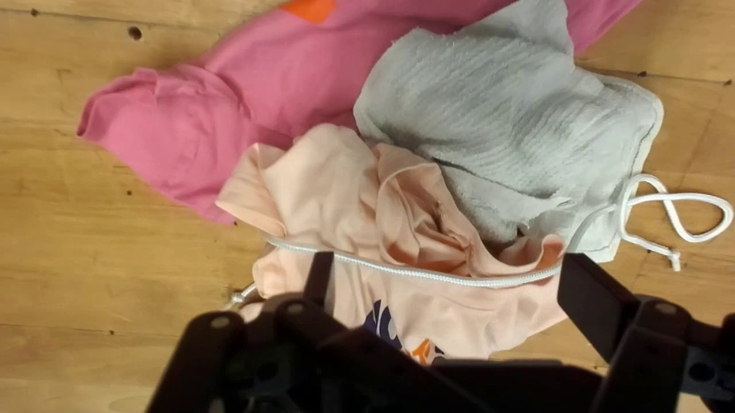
Do you see a white towel anywhere? Yes
how much further is pixel (113, 213) than pixel (531, 66) from the cam
Answer in cm. 10.0 centimetres
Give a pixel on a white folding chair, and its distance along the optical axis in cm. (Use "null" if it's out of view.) null
Please verify whether the lens is less than 60 centimetres from pixel (328, 104). Yes
